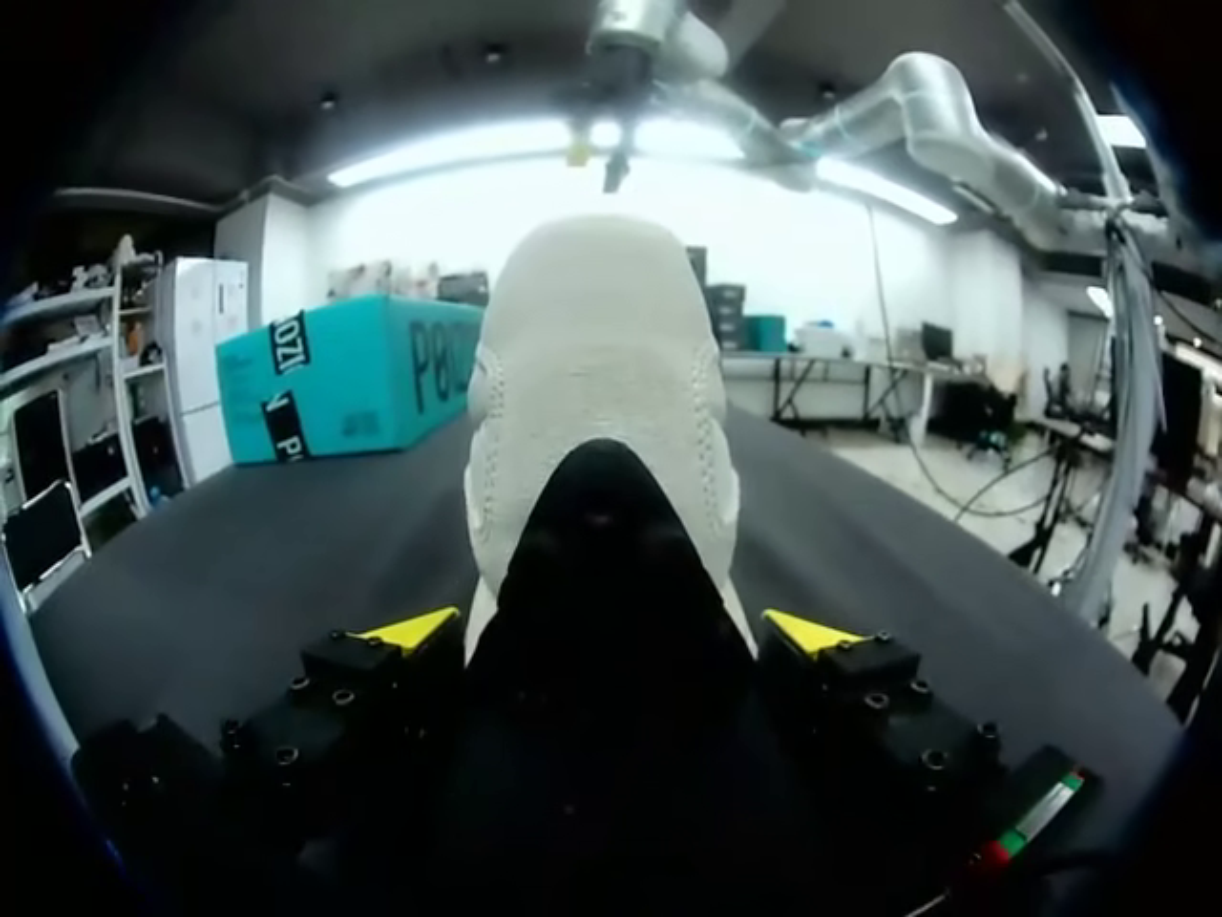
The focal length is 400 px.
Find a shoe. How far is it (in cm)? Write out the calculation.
Location: (596, 339)
Opposite edges: (472, 438), (722, 433)
Apparent span = √((722 − 472)² + (438 − 433)²) = 250 px
Physical span ≈ 6.3 cm
Depth = focal length × physical span ÷ apparent span = 400 × 6.3 ÷ 250 = 10.1 cm
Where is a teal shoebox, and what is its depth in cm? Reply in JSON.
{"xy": [363, 373], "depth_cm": 33.1}
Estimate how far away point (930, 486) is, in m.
2.093
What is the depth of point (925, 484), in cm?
213.8
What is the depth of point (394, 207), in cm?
252.6
